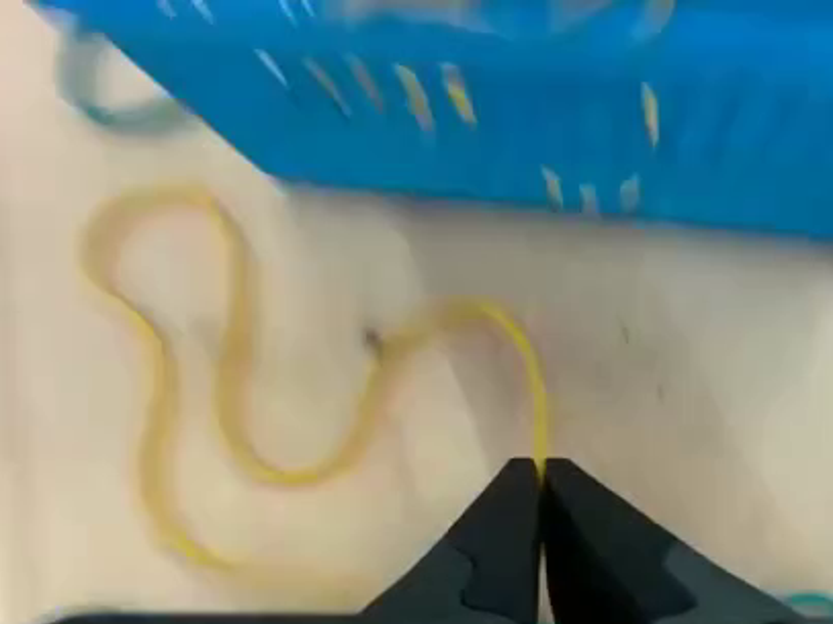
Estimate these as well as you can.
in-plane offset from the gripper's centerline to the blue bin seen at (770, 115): right 1.1 in, then up 2.3 in
